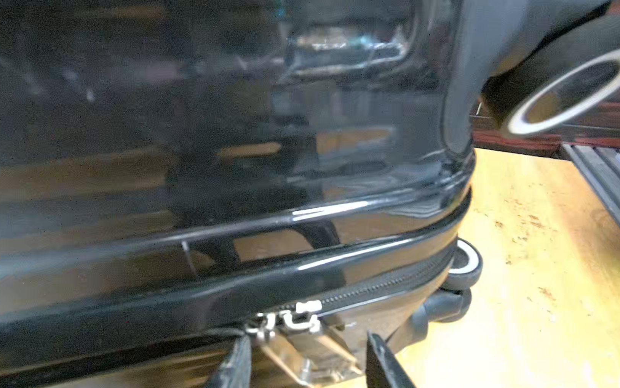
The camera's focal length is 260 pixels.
Report the point-to-point distance between the surface at (559, 282) and the surface at (495, 214). Give it in cm. Tell me briefly.
About 9.3 cm apart.
Report the point-to-point distance between the surface at (393, 358) and the surface at (476, 30). Give it in cm. Tell me briefly.
About 8.8 cm apart.
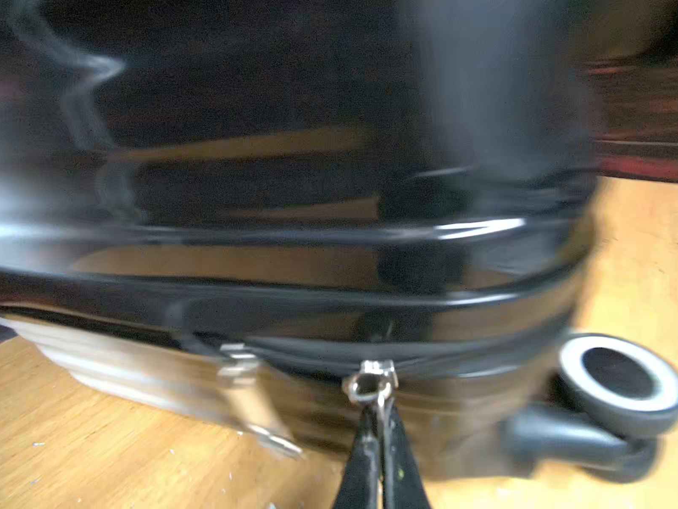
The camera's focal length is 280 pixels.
Report the point-to-point distance between the surface at (140, 457) and the surface at (375, 426). Give it in cm. Tell me briefly.
About 20.4 cm apart.
Report the point-to-point distance between the surface at (275, 480) and the surface at (661, 286). Give it in cm. Tell me briefly.
About 33.1 cm apart.
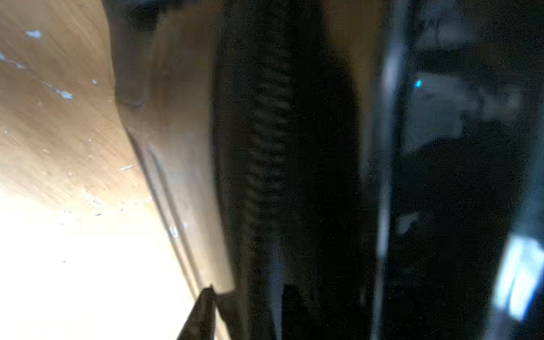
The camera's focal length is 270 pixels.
Report the point-to-point distance between the surface at (68, 116) and the surface at (96, 223). Give it in cm. Tell me briefly.
About 5.6 cm apart.
Report the point-to-point distance between the surface at (44, 108) and the surface at (123, 275). Give it in cm. Tell me briefly.
About 9.9 cm apart.
